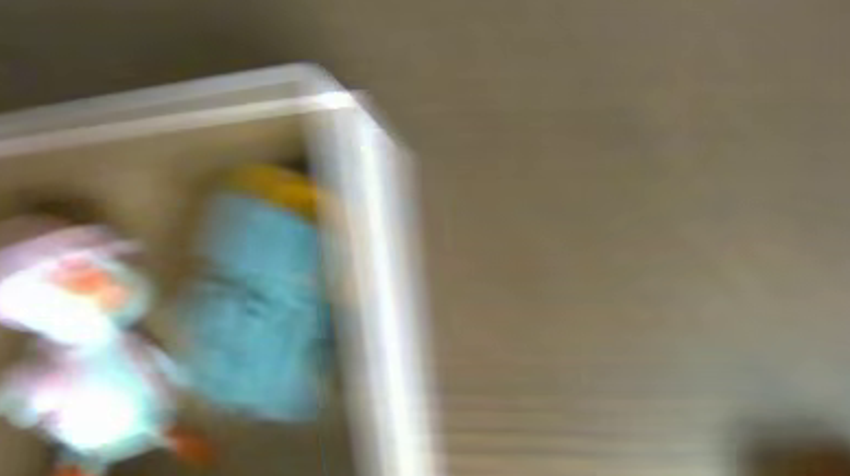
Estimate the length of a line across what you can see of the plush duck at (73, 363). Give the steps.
True span ≈ 11.6 cm
Edges: (22, 219), (109, 466)
Span in the image = √((109 − 22)² + (466 − 219)²) = 262 px
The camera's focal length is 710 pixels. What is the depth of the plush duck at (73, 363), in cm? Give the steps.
Distance = focal length × true span / span in the image = 710 × 11.6 / 262 = 31.4 cm
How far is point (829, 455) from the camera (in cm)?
31.9
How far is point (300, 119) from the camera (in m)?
0.249
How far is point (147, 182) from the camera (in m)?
0.340
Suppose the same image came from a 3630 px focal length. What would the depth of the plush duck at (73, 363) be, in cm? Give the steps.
Distance = focal length × true span / span in the image = 3630 × 11.6 / 262 = 160.7 cm
